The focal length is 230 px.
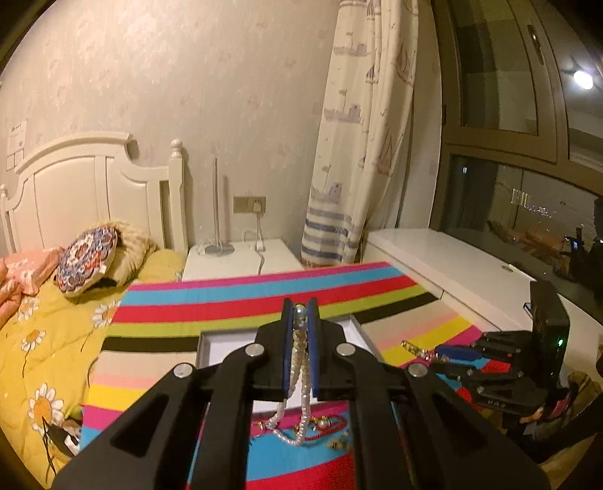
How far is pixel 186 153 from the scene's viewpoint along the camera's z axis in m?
1.005

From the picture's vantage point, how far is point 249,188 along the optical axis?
46.68 inches

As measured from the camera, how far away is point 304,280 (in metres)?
0.625

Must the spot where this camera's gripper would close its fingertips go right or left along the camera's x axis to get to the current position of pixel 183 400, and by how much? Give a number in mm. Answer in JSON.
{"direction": "left", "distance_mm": 34}

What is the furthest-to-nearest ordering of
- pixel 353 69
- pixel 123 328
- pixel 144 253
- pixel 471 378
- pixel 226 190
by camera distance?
1. pixel 226 190
2. pixel 144 253
3. pixel 353 69
4. pixel 123 328
5. pixel 471 378

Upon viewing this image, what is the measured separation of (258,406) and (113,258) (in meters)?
0.847

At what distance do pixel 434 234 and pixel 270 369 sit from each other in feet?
3.439

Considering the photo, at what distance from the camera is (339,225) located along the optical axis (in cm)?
102.7

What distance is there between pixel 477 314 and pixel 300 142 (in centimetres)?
113.7

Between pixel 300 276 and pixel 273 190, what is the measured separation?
28.30 inches

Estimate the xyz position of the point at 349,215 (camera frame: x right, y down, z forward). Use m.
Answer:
(0.209, -0.140, 0.970)

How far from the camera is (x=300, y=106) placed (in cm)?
109.6

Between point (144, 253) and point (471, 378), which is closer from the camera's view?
point (471, 378)

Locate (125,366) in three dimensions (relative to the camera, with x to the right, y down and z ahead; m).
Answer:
(-0.308, 0.208, 0.282)

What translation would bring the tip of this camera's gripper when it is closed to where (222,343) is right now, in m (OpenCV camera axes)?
(-0.142, 0.139, 0.252)

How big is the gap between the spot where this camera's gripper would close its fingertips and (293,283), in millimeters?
481

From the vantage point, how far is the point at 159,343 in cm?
35.5

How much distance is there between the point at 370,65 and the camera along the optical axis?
719 millimetres

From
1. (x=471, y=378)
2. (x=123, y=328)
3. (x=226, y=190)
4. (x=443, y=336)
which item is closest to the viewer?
(x=471, y=378)

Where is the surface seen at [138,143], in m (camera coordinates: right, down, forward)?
(-0.831, -0.533, 0.888)

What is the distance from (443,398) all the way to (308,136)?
1306mm

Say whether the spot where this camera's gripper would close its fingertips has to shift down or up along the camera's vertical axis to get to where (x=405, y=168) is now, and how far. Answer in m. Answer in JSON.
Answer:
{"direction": "up", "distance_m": 0.365}

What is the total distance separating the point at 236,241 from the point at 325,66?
3.740 ft

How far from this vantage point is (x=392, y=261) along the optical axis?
0.751 m

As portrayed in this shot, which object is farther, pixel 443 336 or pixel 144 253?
pixel 144 253

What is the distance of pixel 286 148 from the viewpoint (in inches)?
45.94
